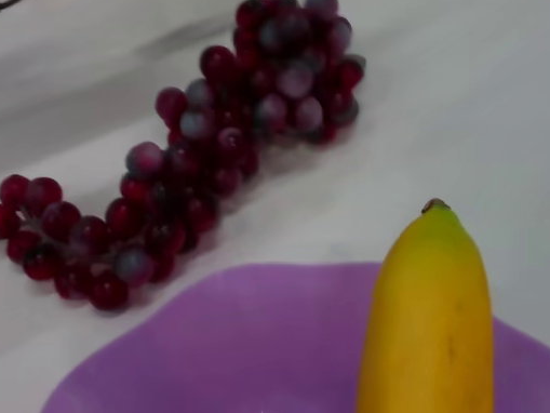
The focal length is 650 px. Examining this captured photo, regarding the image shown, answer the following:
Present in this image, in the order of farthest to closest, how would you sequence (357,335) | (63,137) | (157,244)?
(63,137), (157,244), (357,335)

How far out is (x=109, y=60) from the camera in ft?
1.52

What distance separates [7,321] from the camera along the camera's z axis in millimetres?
331

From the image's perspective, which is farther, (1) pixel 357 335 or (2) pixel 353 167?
(2) pixel 353 167

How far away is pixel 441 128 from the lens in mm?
391

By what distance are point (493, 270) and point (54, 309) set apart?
8.71 inches

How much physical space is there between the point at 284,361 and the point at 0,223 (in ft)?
0.57

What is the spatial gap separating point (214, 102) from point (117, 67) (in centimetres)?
12.0

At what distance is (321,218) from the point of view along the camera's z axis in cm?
35.5

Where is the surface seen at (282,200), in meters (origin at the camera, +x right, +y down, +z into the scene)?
(0.004, -0.003, 0.367)

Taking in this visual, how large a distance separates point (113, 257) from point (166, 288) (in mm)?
33

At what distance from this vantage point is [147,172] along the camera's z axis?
0.34 m

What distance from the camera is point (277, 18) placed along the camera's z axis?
1.226ft

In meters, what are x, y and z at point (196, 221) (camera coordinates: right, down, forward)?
(-0.042, 0.008, 0.344)

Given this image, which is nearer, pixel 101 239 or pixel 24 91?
pixel 101 239

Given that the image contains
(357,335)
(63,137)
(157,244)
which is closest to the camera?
(357,335)

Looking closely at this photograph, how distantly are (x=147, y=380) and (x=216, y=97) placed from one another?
16.7 cm

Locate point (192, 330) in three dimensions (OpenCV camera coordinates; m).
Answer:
(-0.036, 0.055, 0.289)

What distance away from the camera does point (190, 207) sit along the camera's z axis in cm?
34.3

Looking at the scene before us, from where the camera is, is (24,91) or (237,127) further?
(24,91)

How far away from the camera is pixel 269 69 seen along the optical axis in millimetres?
377

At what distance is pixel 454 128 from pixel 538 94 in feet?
0.20

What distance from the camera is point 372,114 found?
1.325 ft
